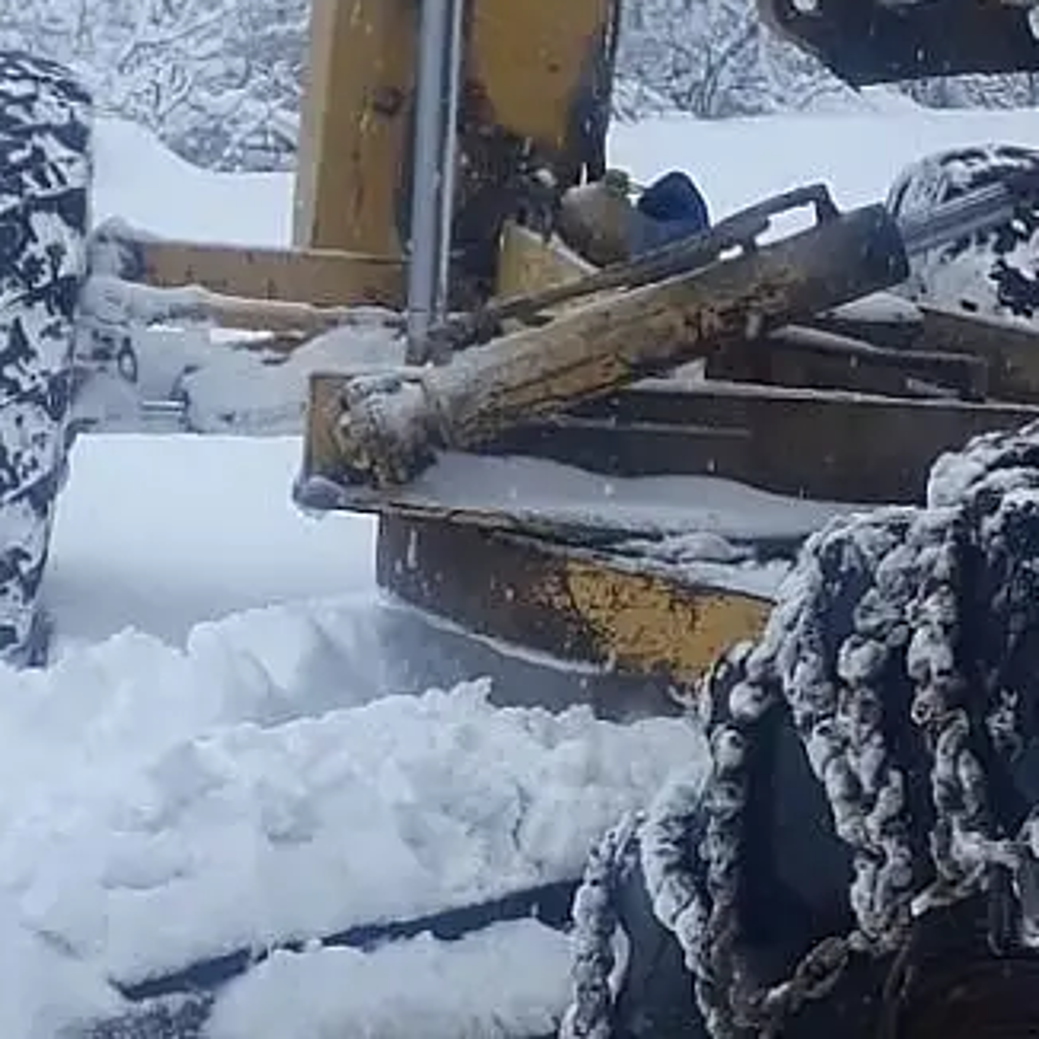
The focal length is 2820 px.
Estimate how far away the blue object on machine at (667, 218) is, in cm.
532.0
